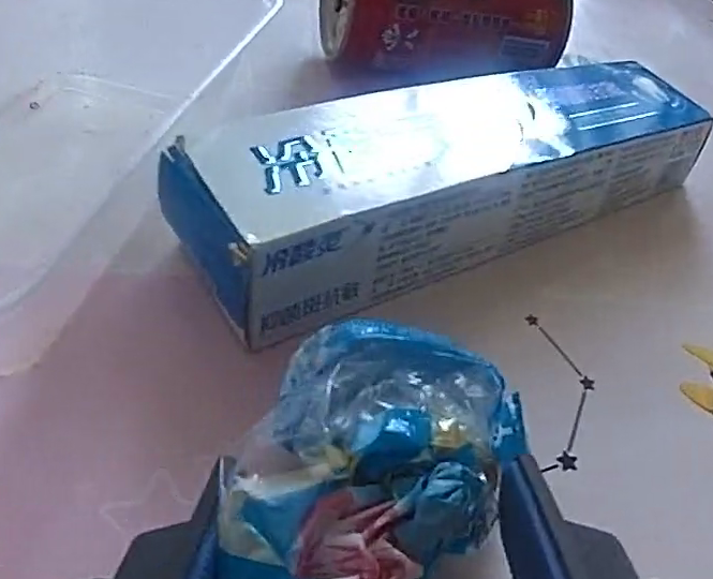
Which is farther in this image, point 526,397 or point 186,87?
point 186,87

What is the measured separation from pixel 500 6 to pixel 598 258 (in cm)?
10.0

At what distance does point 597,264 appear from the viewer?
0.204m

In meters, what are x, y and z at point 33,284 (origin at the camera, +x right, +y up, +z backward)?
(-0.085, 0.002, -0.160)

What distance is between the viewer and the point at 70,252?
0.169 m

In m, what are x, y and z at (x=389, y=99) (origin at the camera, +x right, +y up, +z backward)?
(0.009, 0.055, -0.184)

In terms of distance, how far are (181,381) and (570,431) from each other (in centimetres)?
9.7

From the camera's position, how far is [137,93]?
0.735 ft

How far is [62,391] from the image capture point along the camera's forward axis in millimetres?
141

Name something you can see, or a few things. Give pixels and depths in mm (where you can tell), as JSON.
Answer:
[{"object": "table", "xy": [635, 283], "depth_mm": 201}, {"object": "clear plastic container", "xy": [13, 144]}, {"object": "long blue toothpaste box", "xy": [420, 176], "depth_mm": 162}, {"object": "crumpled blue wrapper", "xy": [383, 455], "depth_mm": 100}]

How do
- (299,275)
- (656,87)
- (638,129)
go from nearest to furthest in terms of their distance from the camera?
(299,275), (638,129), (656,87)

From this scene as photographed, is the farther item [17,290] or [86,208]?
[86,208]

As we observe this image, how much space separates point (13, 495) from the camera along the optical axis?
0.400 ft

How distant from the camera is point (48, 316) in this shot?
0.154 meters

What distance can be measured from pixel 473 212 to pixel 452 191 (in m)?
0.013

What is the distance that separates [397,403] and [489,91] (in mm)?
127

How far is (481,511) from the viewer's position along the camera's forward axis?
0.345 feet

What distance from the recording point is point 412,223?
0.162 metres
